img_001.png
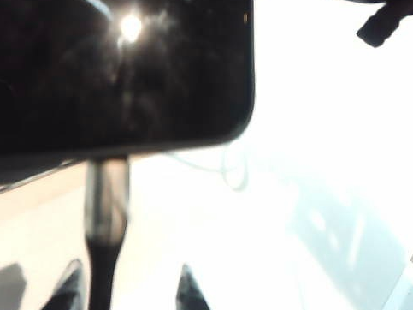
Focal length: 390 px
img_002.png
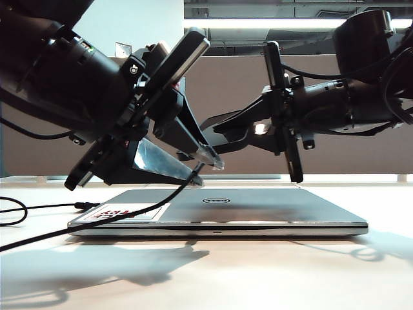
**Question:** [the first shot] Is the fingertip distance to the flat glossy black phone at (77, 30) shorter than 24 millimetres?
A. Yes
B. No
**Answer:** B. No

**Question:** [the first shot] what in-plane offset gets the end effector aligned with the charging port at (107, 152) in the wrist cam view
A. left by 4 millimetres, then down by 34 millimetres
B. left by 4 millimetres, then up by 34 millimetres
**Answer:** B. left by 4 millimetres, then up by 34 millimetres

